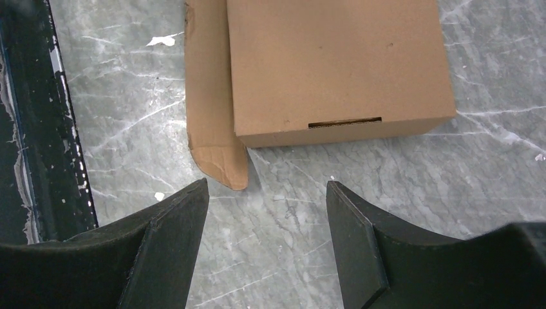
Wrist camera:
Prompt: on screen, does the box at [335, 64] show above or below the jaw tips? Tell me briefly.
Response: In the photo, the box at [335, 64] is above the jaw tips.

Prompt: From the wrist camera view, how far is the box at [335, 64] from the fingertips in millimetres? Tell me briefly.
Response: Roughly 138 mm.

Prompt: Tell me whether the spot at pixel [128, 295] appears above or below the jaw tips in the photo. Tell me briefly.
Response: In the photo, the spot at pixel [128, 295] is below the jaw tips.

